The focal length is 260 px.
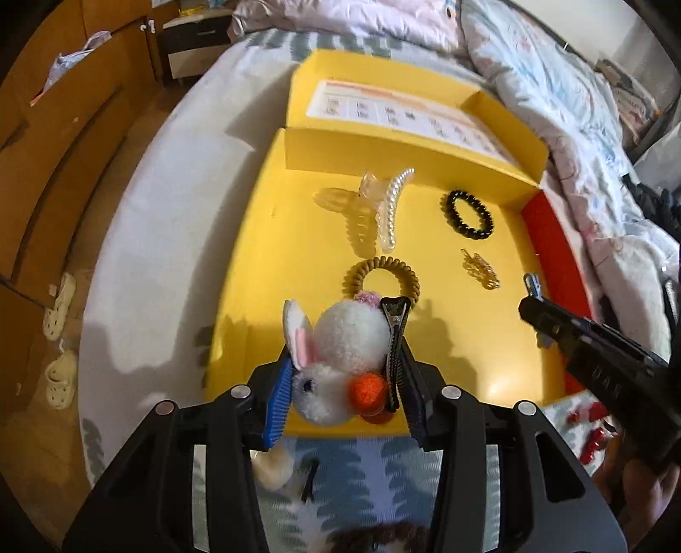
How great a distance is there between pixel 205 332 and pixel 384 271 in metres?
0.15

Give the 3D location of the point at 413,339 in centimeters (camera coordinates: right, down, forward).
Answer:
(5.6, 4.8, 19.7)

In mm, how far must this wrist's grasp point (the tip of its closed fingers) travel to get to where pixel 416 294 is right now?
101

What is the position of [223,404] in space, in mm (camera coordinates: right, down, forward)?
(-36, 39, 68)

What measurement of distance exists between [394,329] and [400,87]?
453 millimetres

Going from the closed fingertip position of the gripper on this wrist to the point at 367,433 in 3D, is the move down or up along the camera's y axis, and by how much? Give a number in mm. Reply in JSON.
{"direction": "down", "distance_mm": 47}

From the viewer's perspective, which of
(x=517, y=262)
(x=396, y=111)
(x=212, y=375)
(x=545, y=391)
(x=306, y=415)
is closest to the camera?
(x=306, y=415)

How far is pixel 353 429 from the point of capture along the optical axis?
0.394 feet

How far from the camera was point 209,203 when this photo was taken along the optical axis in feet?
0.73

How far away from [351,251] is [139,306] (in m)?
0.20

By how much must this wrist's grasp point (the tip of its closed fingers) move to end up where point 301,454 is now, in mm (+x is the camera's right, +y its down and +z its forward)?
(-30, 97, 33)

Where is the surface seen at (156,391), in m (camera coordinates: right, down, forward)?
(-0.145, 0.090, 0.154)

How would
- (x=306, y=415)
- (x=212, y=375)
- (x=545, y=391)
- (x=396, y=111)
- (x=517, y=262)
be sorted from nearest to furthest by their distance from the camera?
(x=306, y=415) → (x=212, y=375) → (x=545, y=391) → (x=517, y=262) → (x=396, y=111)

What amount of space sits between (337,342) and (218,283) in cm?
14.1

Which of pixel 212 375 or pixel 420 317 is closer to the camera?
pixel 212 375

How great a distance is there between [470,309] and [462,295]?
0.049 feet

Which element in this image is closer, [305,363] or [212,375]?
[305,363]

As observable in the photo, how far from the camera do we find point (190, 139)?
261 millimetres

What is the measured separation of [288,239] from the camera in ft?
0.74

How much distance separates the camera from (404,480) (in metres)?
0.17

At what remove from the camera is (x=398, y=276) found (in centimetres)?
22.0

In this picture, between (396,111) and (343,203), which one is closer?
(343,203)

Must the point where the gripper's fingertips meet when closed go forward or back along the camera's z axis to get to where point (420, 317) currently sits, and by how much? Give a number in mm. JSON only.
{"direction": "forward", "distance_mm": 76}

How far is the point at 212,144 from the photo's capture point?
25.4cm

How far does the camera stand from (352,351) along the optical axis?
9.3 cm

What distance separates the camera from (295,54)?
38.4cm

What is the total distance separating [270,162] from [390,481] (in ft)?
0.93
